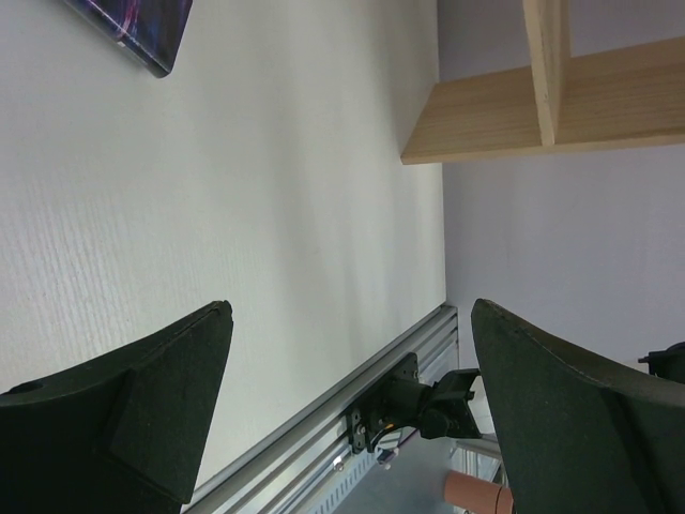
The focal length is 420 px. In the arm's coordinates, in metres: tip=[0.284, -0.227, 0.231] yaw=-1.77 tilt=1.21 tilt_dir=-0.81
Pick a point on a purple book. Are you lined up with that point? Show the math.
Purple book: at (148, 27)
Where the gripper would land if lowered straight down: (75, 288)
Offset right in the picture ≈ 0.028 m
Offset up in the picture ≈ 0.172 m
Picture right, in the arm's axes = (cos(yaw), sin(yaw)) = (cos(-1.77), sin(-1.77)) = (-0.198, -0.980)
Picture up, in the arm's axes = (-sin(yaw), cos(yaw)) = (0.980, -0.198)
Move = offset right * picture right + offset up * picture up = 0.028 * (-0.198, -0.980) + 0.172 * (0.980, -0.198) = (0.163, -0.061) m
Target = tip + move = (0.284, -0.227) + (0.163, -0.061) = (0.447, -0.288) m
Distance to move = sqrt(0.163^2 + (-0.061)^2) = 0.174 m
Lined up (within 0.02 m)? 0.174 >= 0.02, so no
